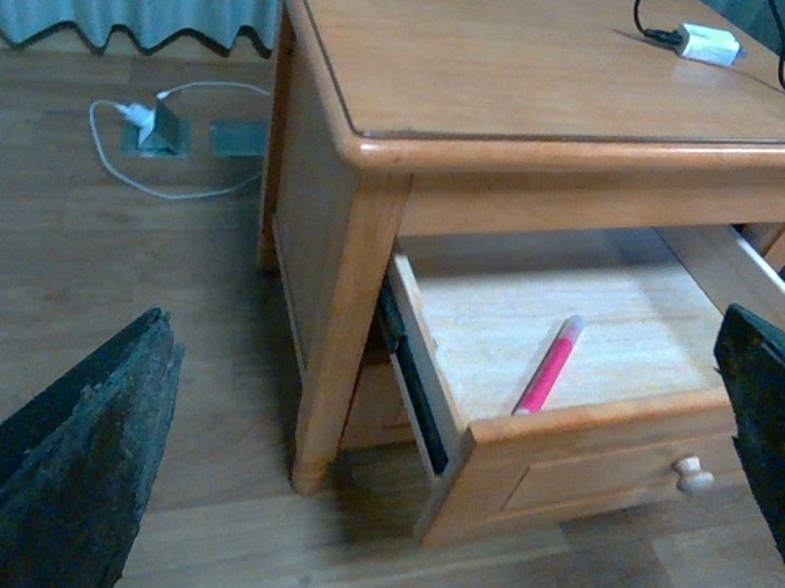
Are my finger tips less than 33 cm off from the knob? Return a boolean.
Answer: False
